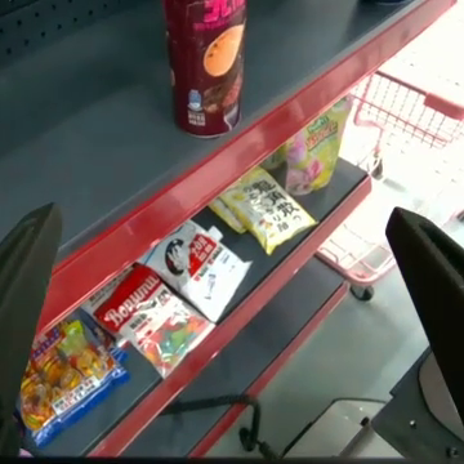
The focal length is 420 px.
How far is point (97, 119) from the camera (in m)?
0.435
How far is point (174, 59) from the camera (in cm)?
37.0
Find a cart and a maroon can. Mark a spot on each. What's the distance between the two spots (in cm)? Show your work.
Cart: at (446, 98), depth ≈ 77.0 cm
Maroon can: at (205, 21), depth ≈ 32.8 cm
Offset across the image ≈ 46.0 cm
Depth offset = 77.0 - 32.8 = 44.2 cm
Distance = sqrt(offset across the image^2 + depth offset^2) = sqrt(46.0^2 + 44.2^2) = 63.8 cm
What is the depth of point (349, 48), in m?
0.488
